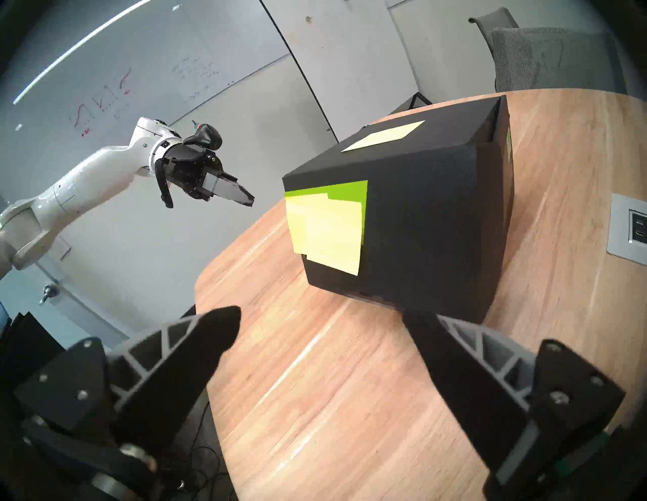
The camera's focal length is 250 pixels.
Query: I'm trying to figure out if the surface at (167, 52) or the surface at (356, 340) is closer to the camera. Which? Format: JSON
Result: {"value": "surface at (356, 340)"}
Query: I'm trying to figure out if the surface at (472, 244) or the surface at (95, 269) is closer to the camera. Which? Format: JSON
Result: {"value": "surface at (472, 244)"}
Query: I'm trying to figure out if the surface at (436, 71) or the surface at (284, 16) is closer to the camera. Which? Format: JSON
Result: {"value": "surface at (284, 16)"}
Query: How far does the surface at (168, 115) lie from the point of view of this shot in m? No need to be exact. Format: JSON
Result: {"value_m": 1.5}
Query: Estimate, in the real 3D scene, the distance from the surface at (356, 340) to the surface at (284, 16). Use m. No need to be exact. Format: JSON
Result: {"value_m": 2.1}
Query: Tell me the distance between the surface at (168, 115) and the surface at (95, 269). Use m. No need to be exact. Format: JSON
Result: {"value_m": 1.2}
